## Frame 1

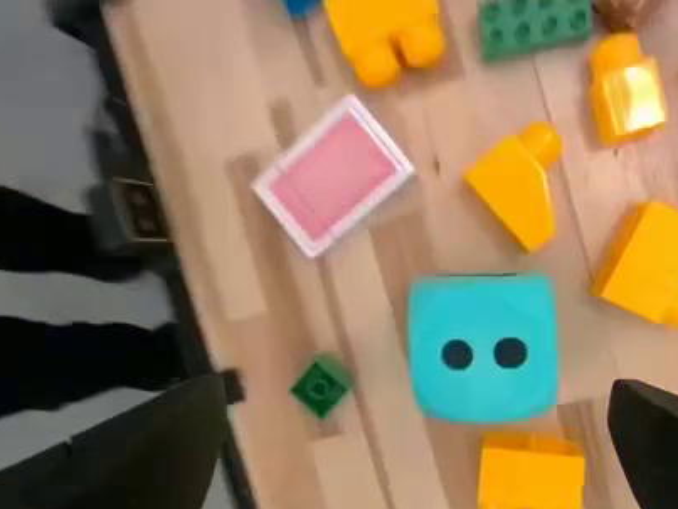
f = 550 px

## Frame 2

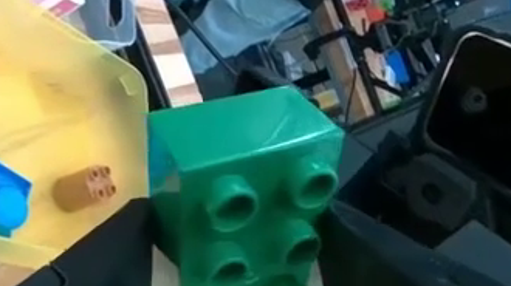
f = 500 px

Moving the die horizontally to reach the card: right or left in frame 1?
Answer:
left
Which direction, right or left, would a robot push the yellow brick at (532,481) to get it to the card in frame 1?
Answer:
left
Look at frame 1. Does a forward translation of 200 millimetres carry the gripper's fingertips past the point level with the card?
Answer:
no
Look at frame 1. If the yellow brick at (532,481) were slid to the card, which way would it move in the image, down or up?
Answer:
up
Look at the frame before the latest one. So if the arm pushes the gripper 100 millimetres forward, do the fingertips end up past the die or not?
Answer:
no
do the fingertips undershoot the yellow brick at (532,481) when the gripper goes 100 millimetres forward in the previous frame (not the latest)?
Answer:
yes
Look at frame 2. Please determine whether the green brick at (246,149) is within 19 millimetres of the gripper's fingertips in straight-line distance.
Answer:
no
